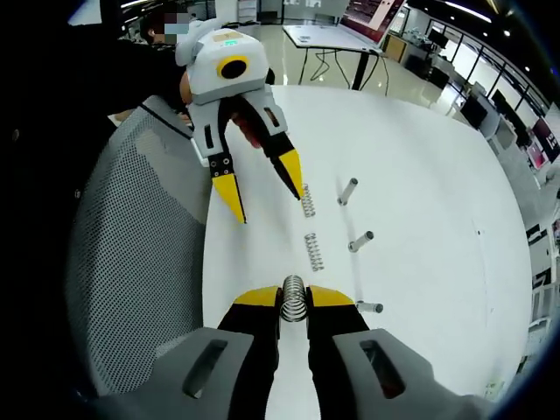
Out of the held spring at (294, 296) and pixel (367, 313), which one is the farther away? pixel (367, 313)
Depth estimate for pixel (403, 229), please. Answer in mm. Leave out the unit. 270
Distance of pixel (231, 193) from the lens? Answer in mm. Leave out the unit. 162
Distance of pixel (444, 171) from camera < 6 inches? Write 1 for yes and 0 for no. 0
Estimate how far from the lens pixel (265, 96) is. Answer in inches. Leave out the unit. 6.6
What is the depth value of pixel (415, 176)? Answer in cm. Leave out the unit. 32.6
